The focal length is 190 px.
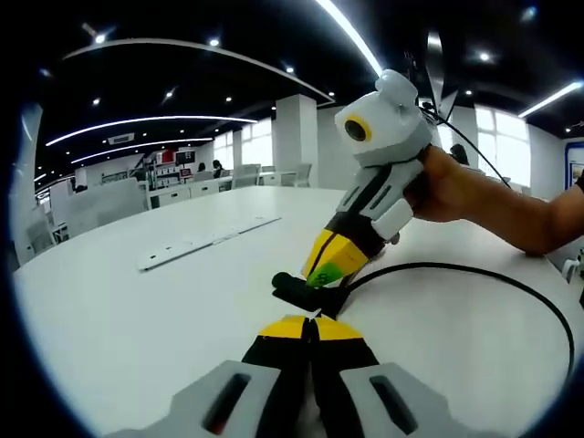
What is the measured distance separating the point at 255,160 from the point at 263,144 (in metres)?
0.540

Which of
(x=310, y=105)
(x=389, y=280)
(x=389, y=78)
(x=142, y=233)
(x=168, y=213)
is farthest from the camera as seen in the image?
(x=310, y=105)

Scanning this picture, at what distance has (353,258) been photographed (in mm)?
138

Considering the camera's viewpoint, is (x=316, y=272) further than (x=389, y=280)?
No

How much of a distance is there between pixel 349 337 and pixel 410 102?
0.547 ft

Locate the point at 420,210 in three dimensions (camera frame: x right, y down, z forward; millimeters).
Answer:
(112, -14, 166)

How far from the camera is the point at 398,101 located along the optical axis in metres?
0.115

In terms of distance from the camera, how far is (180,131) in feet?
16.318

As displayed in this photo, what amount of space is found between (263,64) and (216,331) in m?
3.364

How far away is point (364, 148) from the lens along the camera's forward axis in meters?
0.148

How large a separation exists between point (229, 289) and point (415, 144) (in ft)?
0.678

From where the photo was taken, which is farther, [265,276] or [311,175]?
[311,175]

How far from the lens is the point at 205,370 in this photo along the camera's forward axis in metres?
0.080

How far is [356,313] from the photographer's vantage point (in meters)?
0.134

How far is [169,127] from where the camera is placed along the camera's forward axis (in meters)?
4.315

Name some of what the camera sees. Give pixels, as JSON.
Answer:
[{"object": "thin black charging cable", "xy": [474, 269]}, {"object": "white round worktop", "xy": [137, 309]}]

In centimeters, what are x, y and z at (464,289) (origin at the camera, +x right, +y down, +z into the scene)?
(15.7, 6.4, 13.4)

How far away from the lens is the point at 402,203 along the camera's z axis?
0.415ft
